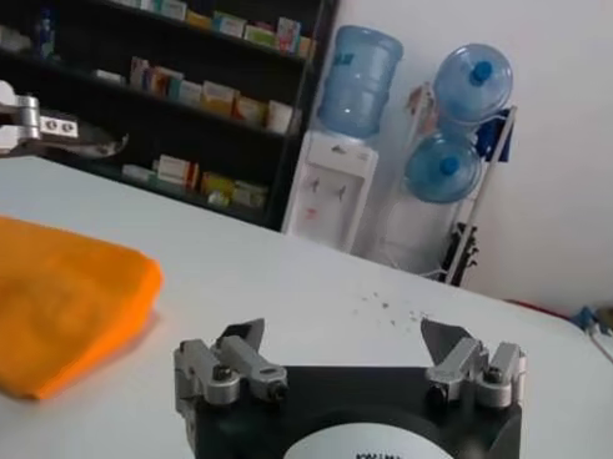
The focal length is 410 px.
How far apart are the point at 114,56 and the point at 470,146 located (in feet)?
5.50

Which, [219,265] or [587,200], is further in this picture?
[587,200]

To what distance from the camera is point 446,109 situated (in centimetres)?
147.4

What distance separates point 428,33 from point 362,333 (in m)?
1.67

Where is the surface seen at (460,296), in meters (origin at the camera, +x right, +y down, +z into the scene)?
(0.251, 0.109, 0.654)

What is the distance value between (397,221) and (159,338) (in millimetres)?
1742

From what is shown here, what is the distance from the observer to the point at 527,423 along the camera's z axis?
15.29 inches

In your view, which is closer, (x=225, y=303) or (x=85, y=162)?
(x=225, y=303)

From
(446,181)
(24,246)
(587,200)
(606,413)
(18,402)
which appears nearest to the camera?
(18,402)

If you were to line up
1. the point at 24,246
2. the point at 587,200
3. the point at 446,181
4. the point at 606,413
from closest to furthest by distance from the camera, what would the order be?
the point at 24,246 → the point at 606,413 → the point at 446,181 → the point at 587,200

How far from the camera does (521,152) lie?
1823 mm

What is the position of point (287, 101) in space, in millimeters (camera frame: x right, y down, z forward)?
(-83, -587, 1886)

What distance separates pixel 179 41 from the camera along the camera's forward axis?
189.7 centimetres

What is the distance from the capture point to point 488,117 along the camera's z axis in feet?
4.73

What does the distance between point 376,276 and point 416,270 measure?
4.888 feet

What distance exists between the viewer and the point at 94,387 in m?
0.31

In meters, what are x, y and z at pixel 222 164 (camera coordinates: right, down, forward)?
(-0.403, -0.318, 2.006)

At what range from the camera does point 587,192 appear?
182.8cm

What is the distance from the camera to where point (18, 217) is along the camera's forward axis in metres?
0.53

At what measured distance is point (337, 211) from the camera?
5.459 ft

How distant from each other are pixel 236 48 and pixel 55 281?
1741mm

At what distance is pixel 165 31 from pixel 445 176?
1420 millimetres

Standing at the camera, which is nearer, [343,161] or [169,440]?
[169,440]
